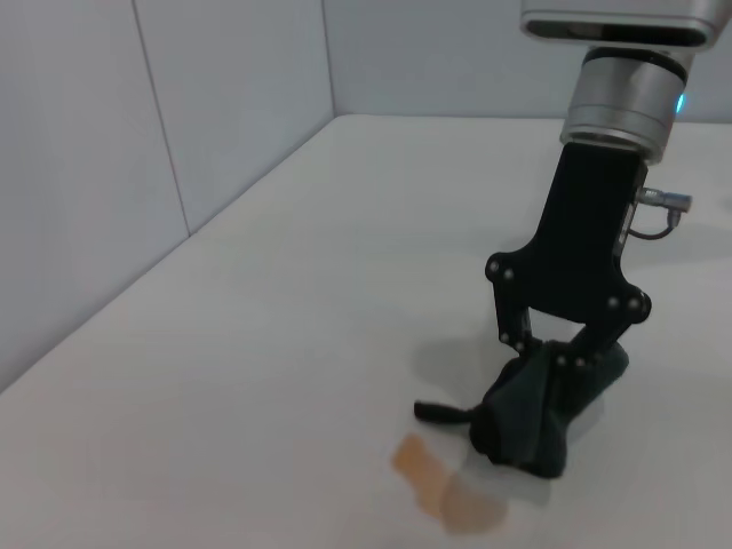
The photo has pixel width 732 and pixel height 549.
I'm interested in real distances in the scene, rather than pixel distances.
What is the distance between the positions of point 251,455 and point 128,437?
0.086 metres

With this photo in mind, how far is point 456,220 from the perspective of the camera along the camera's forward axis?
27.31 inches

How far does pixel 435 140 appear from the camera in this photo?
0.892m

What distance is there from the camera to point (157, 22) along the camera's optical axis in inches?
24.17

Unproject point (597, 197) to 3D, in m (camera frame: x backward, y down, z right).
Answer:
(-0.373, -0.043, 0.127)

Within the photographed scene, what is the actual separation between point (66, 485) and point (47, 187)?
0.748ft

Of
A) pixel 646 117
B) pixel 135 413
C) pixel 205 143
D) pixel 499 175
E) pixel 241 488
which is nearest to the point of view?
pixel 646 117

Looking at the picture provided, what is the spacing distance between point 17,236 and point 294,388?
23.2 centimetres

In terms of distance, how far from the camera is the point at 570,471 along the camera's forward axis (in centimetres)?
40.7

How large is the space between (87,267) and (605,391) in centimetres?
41.4

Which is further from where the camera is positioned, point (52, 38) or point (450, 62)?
point (450, 62)

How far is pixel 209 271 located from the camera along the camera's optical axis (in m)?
0.641

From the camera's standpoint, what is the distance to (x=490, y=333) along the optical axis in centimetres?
52.8

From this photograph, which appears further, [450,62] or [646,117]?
[450,62]

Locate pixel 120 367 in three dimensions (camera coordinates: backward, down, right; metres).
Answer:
(-0.524, 0.068, -0.178)

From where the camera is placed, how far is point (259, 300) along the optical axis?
1.942 ft

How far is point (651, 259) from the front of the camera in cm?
60.3
